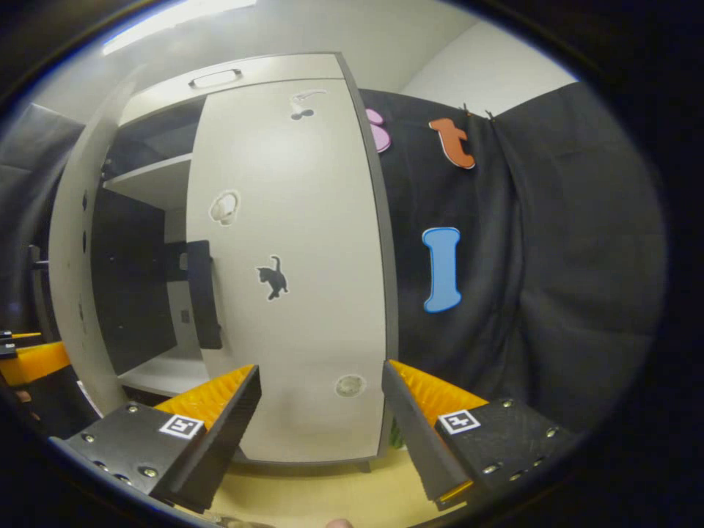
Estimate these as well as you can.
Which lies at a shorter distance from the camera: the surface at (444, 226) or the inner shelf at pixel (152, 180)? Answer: For the surface at (444, 226) versus the inner shelf at pixel (152, 180), closer to the camera is the inner shelf at pixel (152, 180).
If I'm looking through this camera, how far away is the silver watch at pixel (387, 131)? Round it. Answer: I can't answer that: there isn't a silver watch in the photo.
